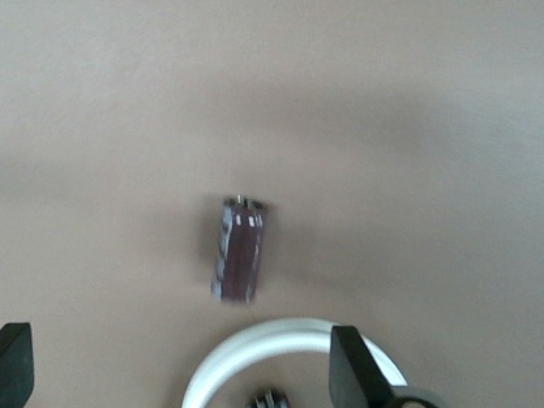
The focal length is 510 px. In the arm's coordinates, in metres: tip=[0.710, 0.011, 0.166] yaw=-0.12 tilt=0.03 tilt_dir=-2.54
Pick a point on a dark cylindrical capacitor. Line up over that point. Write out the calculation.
Dark cylindrical capacitor: pixel (241, 228)
Where the gripper would land: (203, 228)
Error right in the picture ≈ 0.025 m
Error up in the picture ≈ 0.005 m
Picture right, in the arm's axes = (cos(yaw), sin(yaw)) = (cos(-0.12), sin(-0.12)) = (0.993, -0.120)
Picture up, in the arm's axes = (-sin(yaw), cos(yaw)) = (0.120, 0.993)
Move = error right × picture right + error up × picture up = 0.025 × (0.993, -0.120) + 0.005 × (0.120, 0.993) = (0.025, 0.002) m
Goal = tip + move = (0.710, 0.011) + (0.025, 0.002) = (0.735, 0.013) m
Distance to move = √(0.025² + 0.002²) = 0.025 m
Already lined up (within 0.02 m)? 0.025 ≥ 0.02, so no
